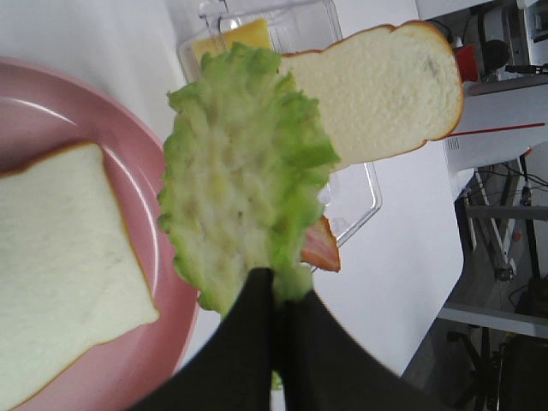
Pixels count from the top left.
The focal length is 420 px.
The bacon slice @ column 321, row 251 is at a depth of 261 mm.
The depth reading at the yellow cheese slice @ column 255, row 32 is 234 mm.
